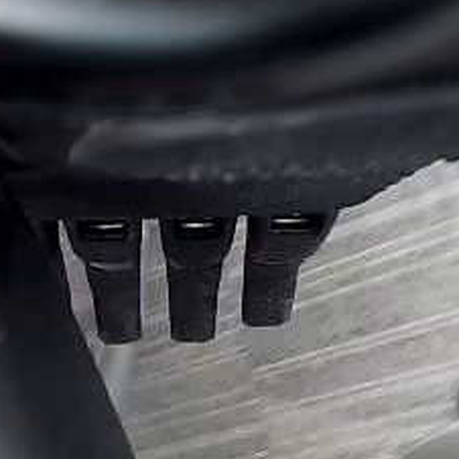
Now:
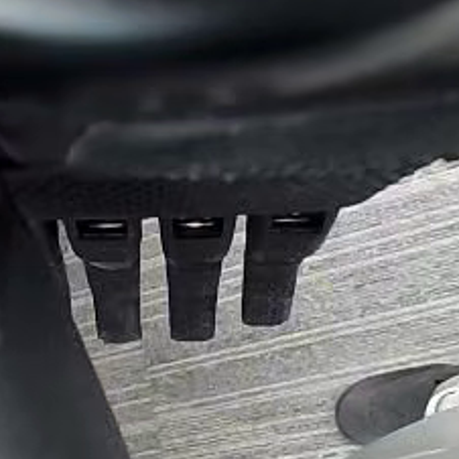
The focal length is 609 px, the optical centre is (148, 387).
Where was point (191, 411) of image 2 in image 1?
[302, 410]
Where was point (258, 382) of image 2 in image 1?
[371, 377]
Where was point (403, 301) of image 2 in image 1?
out of view
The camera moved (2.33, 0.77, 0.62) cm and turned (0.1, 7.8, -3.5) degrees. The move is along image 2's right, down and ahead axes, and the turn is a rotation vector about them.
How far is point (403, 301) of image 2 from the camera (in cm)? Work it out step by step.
Same point in image 1: out of view, so can't triangulate
Estimated depth ≈ 57.9 cm
